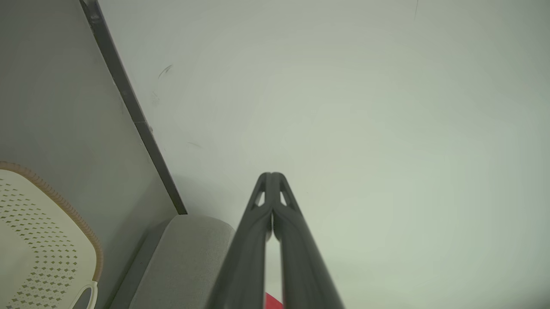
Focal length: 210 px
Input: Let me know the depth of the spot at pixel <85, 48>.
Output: 22.4 inches
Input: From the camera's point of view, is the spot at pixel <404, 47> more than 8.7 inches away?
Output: yes
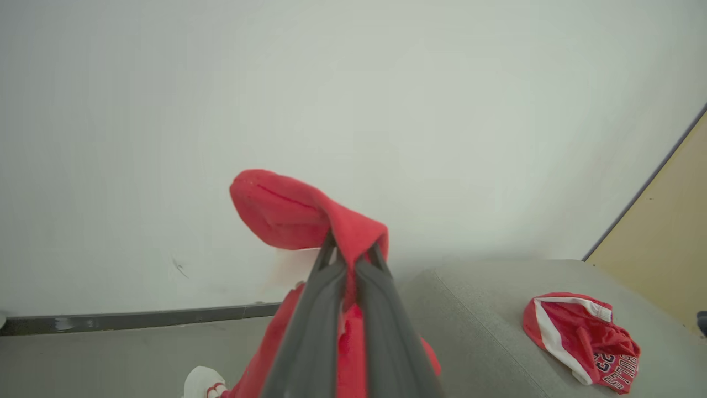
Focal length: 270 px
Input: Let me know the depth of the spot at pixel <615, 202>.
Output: 56.0 inches
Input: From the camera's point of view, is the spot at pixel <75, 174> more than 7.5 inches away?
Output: yes
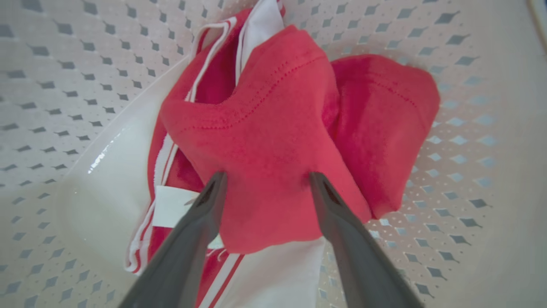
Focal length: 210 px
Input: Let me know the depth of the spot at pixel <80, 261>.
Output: 6.5 inches
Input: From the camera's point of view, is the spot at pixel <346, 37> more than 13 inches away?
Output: no
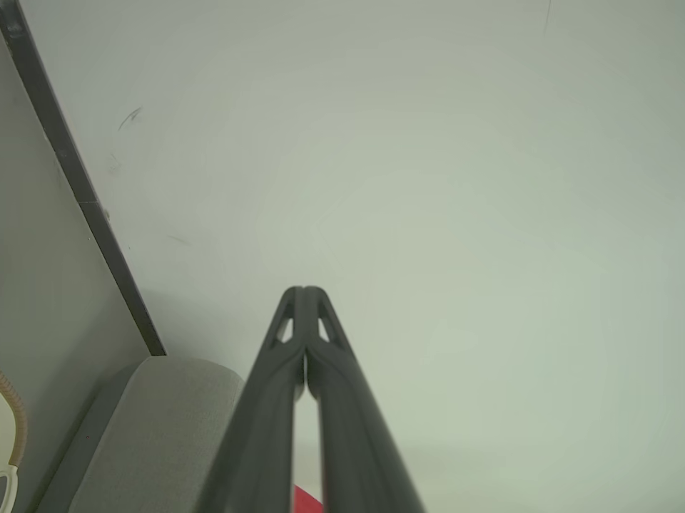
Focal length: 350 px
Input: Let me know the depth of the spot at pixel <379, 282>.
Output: 33.2 inches
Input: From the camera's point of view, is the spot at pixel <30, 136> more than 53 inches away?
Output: no
